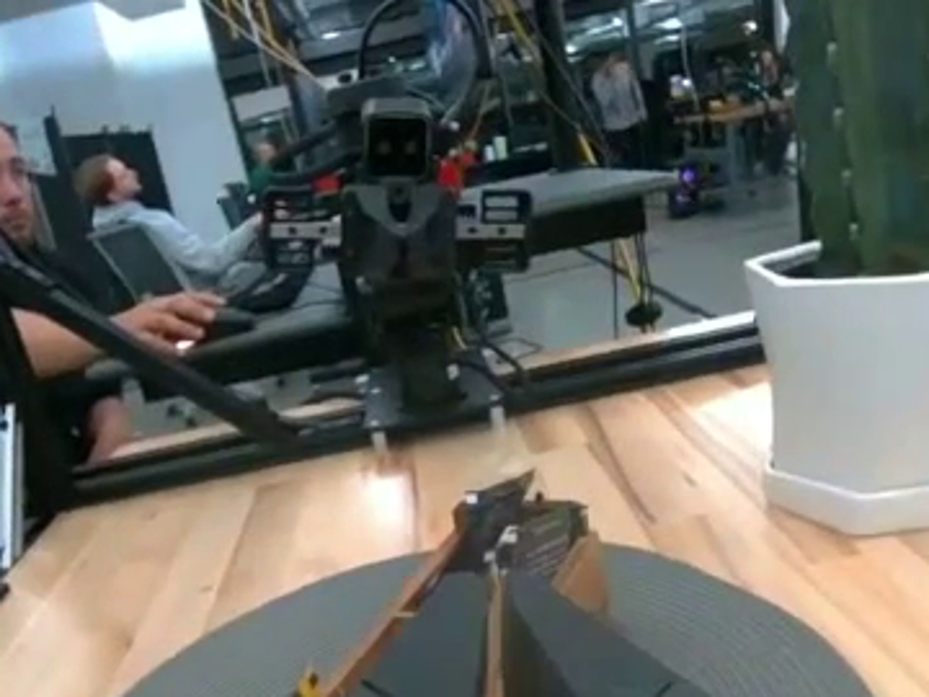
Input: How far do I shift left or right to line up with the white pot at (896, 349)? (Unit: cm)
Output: right 22.5 cm
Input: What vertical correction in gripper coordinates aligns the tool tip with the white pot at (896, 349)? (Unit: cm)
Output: down 3.4 cm
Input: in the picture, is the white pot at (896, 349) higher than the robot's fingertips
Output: yes
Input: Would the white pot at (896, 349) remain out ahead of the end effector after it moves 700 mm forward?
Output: no
